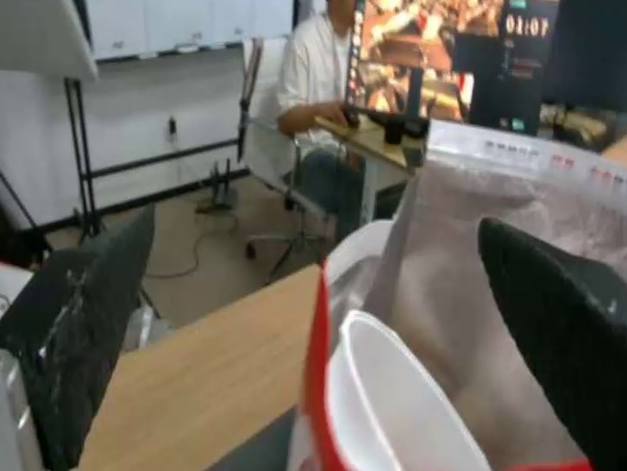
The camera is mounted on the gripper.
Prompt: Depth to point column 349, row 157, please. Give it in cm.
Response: 201.8 cm

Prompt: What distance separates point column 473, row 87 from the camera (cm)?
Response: 146.4 cm

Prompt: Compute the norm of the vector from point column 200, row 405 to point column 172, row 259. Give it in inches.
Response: 83.3 in

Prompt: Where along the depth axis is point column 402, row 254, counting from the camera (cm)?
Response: 51.9 cm

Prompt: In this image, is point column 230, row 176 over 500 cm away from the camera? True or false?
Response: false

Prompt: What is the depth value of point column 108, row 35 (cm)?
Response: 249.3 cm

